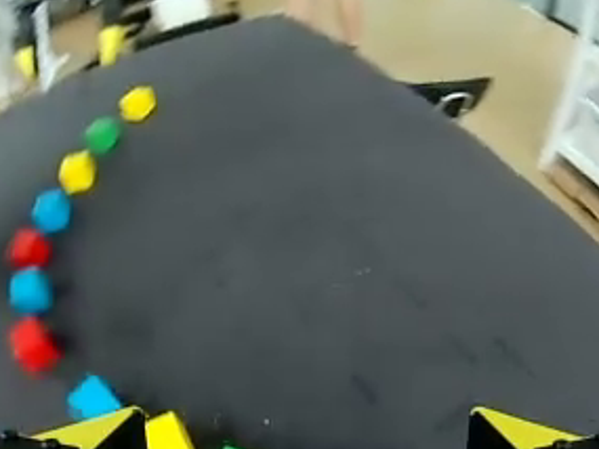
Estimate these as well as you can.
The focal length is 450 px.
camera distance: pixel column 587, row 154 less than pixel column 473, row 212?
a: No
b: Yes
Answer: a: No
Give the depth of pixel column 497, row 84 relative to the camera.
a: 1.02m
b: 2.15m
Answer: b: 2.15m
What is the true 3D distance from pixel column 541, row 11 to pixel column 562, row 175?
a: 1.29m
b: 2.55m
Answer: b: 2.55m
How far away from the viewer does pixel column 562, row 175 sit?
a: 1.54m
b: 3.10m
Answer: a: 1.54m
How far does pixel column 555, row 212 lie from the point of view of this shot?
a: 0.43m
b: 0.73m
Answer: a: 0.43m
How far away from the viewer does pixel column 541, row 11 sit?
a: 8.74m
b: 5.24m
c: 3.14m
d: 14.59m
Answer: c: 3.14m
In this picture, how far from the camera is pixel column 234, row 298?
a: 0.20m
b: 0.37m
Answer: b: 0.37m
